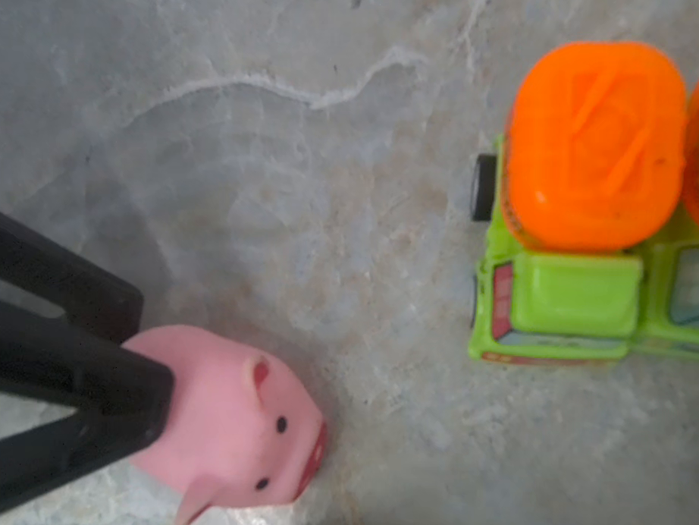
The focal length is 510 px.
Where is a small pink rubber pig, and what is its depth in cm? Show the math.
Position in the image: (234, 452)
Opposite edges: (200, 328), (244, 506)
Apparent size = sqrt((244 - 200)**2 + (506 - 328)**2) = 183 px
Physical size ~ 3.4 cm
Depth = focal length * physical size / apparent size = 510 * 3.4 / 183 = 9.5 cm
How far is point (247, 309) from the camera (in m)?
0.121
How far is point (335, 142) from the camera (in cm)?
11.9
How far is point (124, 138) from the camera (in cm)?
12.6
